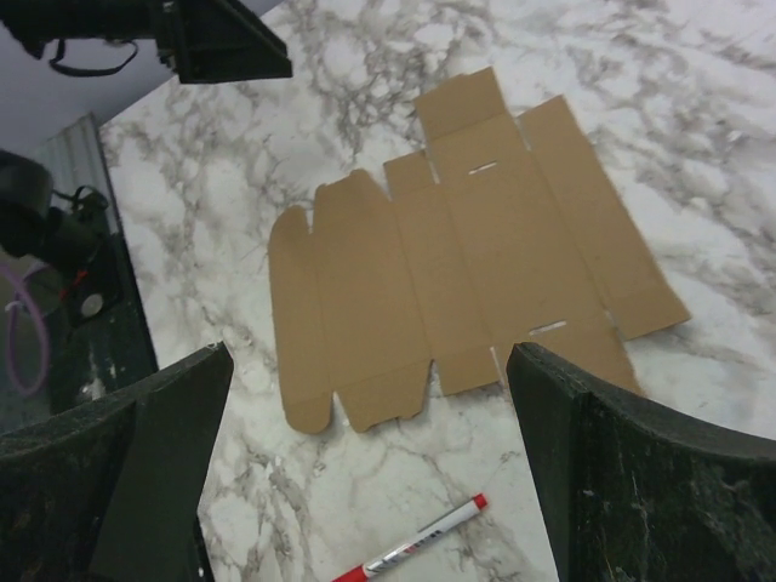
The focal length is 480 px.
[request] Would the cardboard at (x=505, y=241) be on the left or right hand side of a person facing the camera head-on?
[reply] left
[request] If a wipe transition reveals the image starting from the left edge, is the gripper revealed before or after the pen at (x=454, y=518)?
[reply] before
